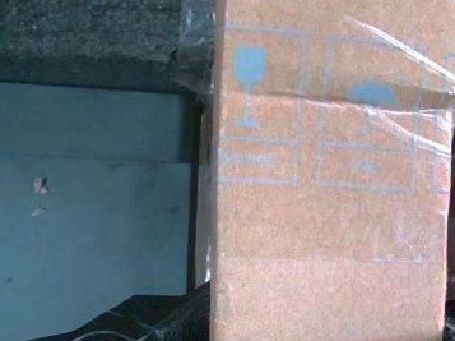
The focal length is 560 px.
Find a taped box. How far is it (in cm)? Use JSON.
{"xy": [342, 14], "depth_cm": 11.3}
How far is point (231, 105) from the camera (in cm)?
11.2
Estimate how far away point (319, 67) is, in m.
0.114
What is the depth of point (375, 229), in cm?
11.9
